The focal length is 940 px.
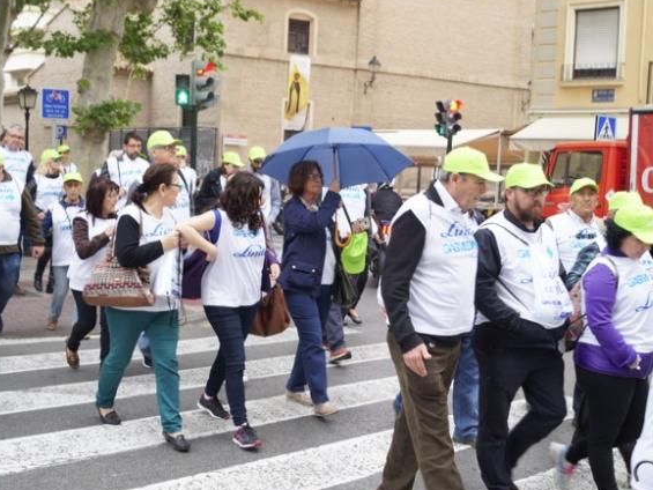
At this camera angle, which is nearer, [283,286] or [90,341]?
[283,286]

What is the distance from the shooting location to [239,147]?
33.3 metres

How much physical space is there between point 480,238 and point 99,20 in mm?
14077

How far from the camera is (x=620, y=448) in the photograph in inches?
205

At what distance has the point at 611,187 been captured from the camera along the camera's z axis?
1608 centimetres

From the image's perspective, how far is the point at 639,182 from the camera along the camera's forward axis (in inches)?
612

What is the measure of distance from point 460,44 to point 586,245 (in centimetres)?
3400

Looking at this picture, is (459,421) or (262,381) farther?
(262,381)

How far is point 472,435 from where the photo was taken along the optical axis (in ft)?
21.1

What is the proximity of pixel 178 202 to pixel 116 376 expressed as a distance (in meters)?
2.89

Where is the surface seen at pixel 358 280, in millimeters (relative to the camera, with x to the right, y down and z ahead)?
(287, 313, 8368)

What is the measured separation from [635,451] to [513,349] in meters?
1.62

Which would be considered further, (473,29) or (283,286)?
(473,29)

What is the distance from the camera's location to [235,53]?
33.4m

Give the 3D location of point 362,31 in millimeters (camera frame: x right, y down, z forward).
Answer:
(1389, -8292, 36307)

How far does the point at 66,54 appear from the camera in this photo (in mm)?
17442

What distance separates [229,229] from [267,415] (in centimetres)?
158

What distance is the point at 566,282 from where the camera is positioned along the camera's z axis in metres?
6.55

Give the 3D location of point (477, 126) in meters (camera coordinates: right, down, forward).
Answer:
(6.41, -5.03, 39.79)

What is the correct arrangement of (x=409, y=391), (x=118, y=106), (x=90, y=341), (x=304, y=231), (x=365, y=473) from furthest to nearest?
(x=118, y=106) > (x=90, y=341) > (x=304, y=231) > (x=365, y=473) > (x=409, y=391)

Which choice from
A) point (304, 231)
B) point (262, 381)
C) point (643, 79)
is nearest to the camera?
point (304, 231)

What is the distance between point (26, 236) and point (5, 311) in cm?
192

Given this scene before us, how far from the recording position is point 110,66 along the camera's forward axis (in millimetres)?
17819
